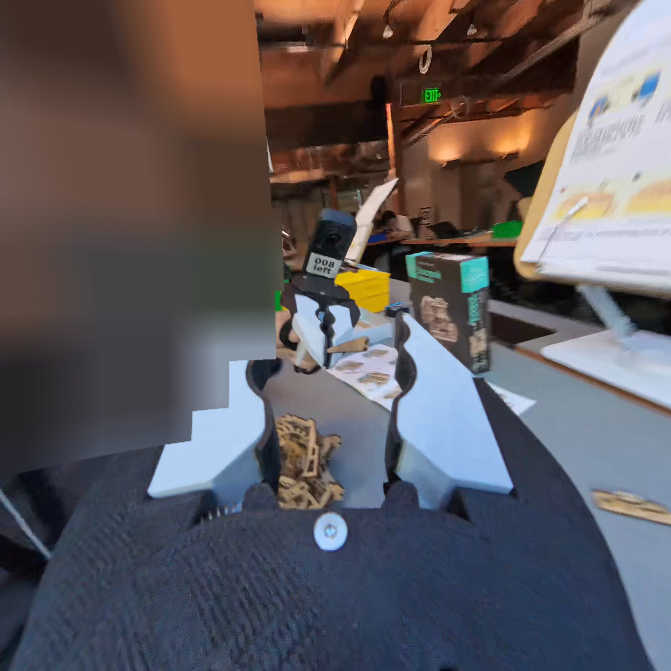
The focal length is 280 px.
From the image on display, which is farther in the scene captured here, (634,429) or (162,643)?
(634,429)

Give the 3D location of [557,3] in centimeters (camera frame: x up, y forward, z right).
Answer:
(399.1, 338.6, 266.7)

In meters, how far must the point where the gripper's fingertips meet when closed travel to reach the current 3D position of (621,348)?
0.496

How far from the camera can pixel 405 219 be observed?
4.185 m

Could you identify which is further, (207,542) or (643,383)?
(643,383)

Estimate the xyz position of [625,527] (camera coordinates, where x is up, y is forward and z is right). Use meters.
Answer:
(-0.139, 0.203, 0.209)

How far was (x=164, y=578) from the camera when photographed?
0.045 m

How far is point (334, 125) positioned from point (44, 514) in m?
5.756

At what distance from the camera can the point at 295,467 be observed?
0.785 ft

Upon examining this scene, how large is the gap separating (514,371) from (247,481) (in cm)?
44.9

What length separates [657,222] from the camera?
0.949 feet

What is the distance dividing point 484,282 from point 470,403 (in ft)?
1.151

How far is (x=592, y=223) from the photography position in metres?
0.348

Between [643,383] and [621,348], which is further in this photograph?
[621,348]

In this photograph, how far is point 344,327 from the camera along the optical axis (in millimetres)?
277

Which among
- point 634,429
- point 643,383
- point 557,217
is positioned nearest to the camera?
point 634,429

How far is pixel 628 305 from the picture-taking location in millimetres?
2031

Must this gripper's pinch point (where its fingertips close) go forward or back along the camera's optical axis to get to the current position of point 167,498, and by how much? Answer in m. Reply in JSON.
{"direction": "back", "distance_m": 0.094}

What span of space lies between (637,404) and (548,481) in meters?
0.385

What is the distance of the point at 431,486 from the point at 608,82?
1.801 feet

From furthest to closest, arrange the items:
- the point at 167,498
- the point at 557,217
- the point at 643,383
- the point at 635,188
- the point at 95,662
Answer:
1. the point at 557,217
2. the point at 643,383
3. the point at 635,188
4. the point at 167,498
5. the point at 95,662

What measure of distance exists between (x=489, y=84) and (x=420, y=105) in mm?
1037

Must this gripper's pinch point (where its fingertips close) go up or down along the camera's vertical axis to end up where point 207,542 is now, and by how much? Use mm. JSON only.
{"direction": "down", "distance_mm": 49}

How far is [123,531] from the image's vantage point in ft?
0.177

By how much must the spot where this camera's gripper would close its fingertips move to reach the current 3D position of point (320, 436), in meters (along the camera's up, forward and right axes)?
(-0.116, 0.132, -0.013)

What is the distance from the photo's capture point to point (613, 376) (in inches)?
14.10

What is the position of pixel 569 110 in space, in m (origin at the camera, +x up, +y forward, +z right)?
(3.382, 4.233, 3.518)
